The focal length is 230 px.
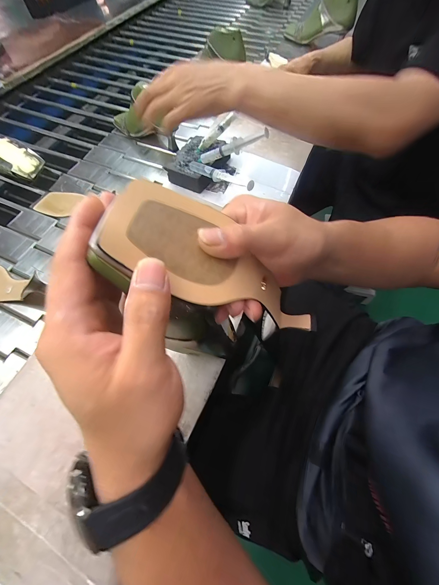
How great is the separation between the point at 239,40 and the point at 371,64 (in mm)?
373

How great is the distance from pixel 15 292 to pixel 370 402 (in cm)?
60.5

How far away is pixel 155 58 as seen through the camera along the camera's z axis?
2.918ft

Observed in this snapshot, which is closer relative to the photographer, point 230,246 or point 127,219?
point 127,219

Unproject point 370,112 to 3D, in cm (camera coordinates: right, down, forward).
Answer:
(21.2, -25.3, 32.8)

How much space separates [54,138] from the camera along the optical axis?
0.67m

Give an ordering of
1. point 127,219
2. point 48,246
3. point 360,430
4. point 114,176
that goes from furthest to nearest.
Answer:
point 114,176
point 48,246
point 360,430
point 127,219

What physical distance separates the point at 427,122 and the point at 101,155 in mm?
684

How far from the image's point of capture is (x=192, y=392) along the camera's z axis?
30.5cm

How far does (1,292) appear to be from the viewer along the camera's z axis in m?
0.42

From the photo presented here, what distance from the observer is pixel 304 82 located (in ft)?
1.08

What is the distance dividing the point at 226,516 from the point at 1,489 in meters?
0.31

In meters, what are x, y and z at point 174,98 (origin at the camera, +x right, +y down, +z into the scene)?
(-0.067, -0.287, 0.345)

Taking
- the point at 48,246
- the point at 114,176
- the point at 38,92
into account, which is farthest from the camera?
the point at 38,92

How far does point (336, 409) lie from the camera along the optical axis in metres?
0.35

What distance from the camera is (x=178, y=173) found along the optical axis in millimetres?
451

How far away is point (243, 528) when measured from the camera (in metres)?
0.38

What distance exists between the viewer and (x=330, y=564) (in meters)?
0.31

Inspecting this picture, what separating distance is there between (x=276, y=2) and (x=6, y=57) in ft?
4.07

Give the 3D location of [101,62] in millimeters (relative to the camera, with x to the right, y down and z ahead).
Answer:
(-458, -894, 909)

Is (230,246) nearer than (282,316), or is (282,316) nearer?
(230,246)

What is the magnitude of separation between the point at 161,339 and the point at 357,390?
1.134 ft
